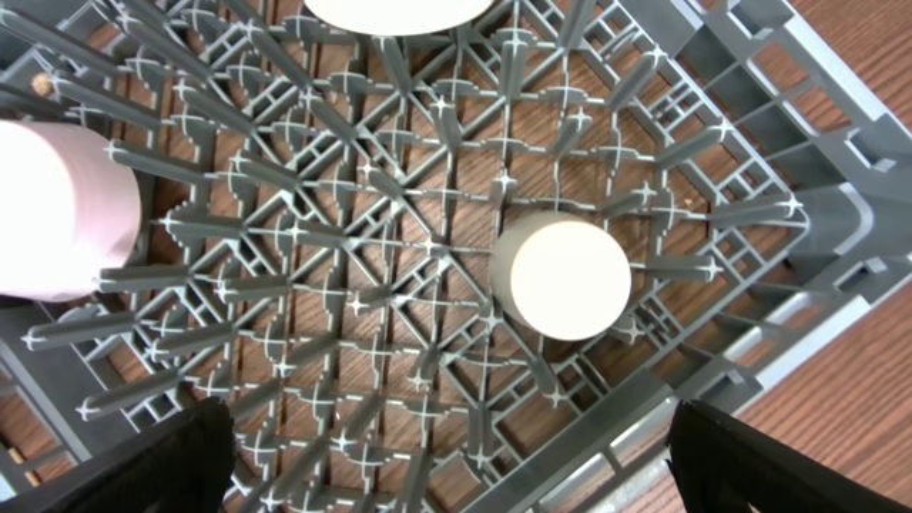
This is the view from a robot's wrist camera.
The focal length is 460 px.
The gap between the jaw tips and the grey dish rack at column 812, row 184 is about 32.4cm.
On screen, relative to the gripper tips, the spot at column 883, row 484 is lower.
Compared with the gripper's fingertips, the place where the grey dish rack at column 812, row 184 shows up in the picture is higher.
